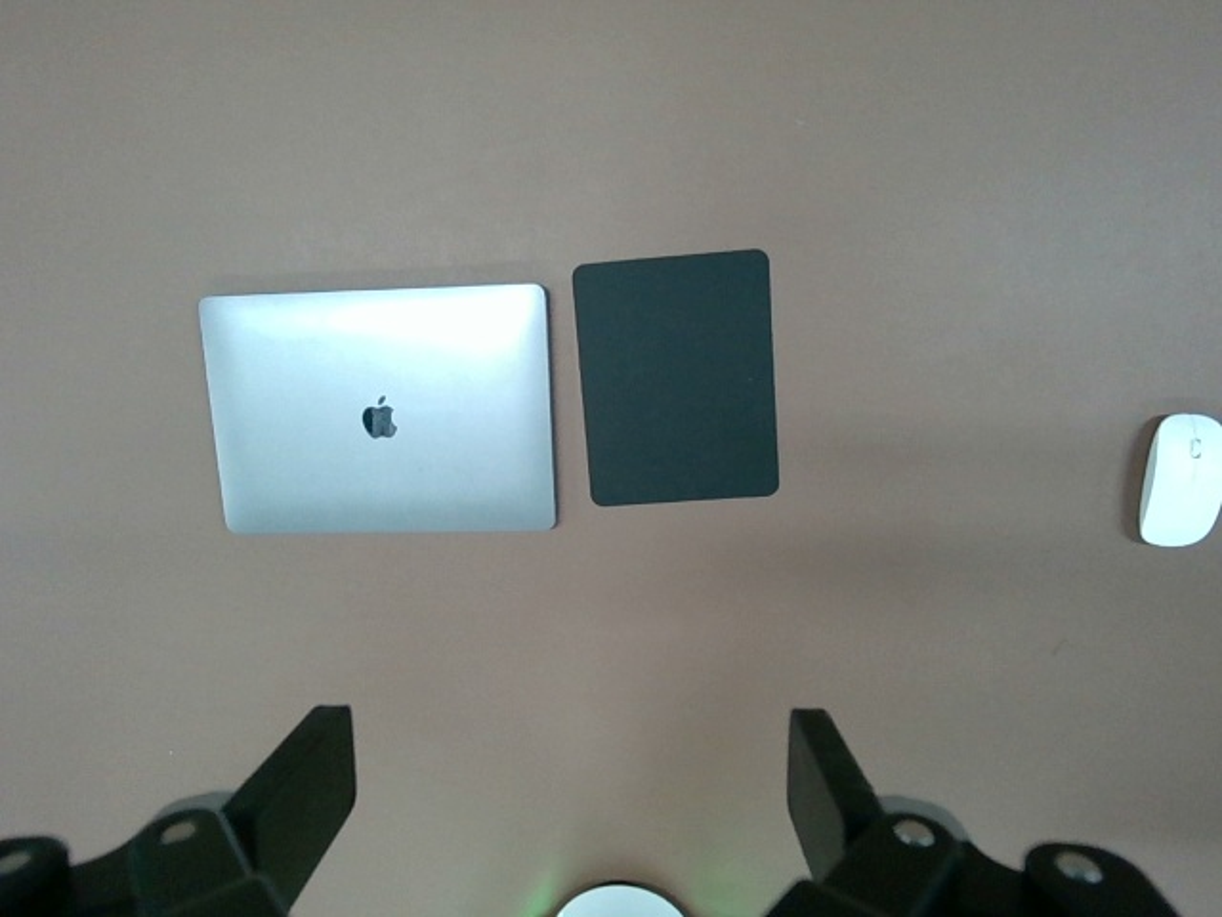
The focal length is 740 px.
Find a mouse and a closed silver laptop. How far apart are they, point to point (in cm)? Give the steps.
Mouse: pixel (1182, 478), depth ≈ 60.3 cm
Closed silver laptop: pixel (375, 409), depth ≈ 64.3 cm
Gap across the image ≈ 67.8 cm
Depth gap = 64.3 − 60.3 = 4.0 cm
Straight-line distance = √(gap across the image² + depth gap²) = √(67.8² + 4.0²) = 67.9 cm
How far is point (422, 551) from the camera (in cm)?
67.0
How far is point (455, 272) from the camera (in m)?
0.63
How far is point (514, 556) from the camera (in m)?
0.67
